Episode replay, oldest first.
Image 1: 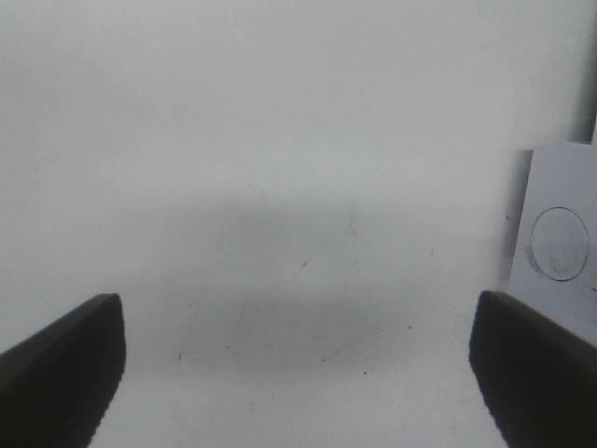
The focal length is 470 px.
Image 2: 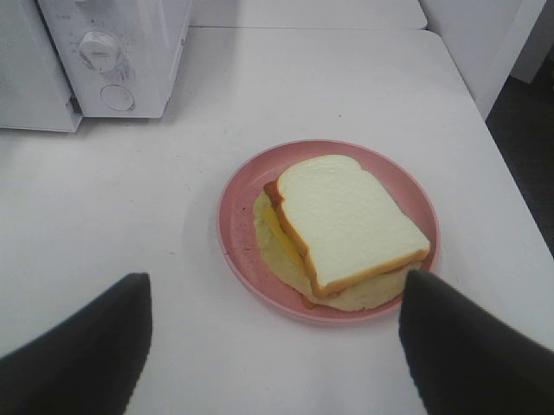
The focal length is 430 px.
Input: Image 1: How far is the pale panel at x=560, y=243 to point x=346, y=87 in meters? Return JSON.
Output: {"answer_m": 0.128}
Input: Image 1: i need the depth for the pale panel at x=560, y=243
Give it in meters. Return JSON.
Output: {"answer_m": 0.225}
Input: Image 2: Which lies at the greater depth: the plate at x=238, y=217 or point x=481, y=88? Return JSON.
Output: {"answer": "point x=481, y=88"}
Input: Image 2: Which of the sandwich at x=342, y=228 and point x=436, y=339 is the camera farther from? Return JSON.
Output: {"answer": "sandwich at x=342, y=228"}
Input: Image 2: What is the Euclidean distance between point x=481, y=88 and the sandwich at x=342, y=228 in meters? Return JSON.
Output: {"answer_m": 0.339}
